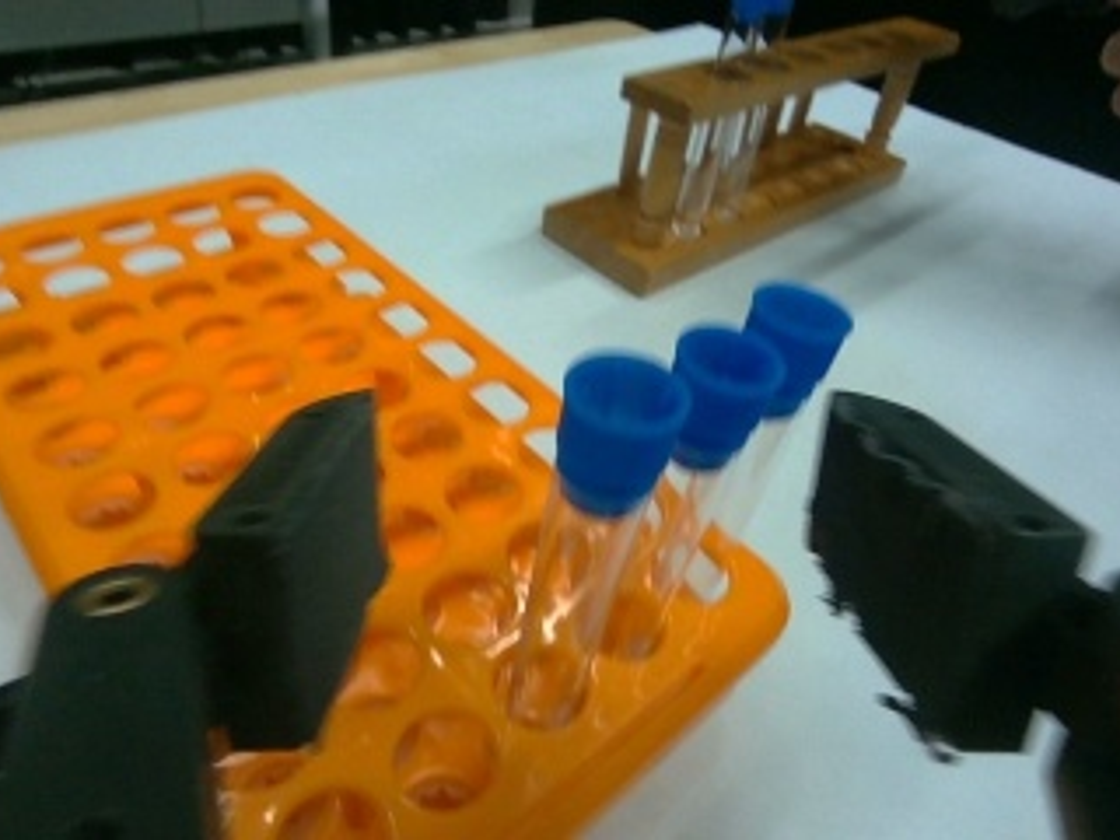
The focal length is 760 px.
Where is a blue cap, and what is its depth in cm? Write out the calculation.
Location: (624, 414)
Edge pixels: (609, 517), (632, 357)
Apparent span = √((632 - 609)² + (517 - 357)²) = 162 px
Physical span ≈ 2.2 cm
Depth = focal length · physical span / apparent span = 760 · 2.2 / 162 = 10.3 cm
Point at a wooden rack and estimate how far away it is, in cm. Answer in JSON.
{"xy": [736, 169], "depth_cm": 35.6}
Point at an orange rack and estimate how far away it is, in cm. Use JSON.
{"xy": [138, 323], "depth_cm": 21.0}
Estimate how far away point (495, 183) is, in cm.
40.6
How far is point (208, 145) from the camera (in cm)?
40.3
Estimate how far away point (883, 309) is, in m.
0.355
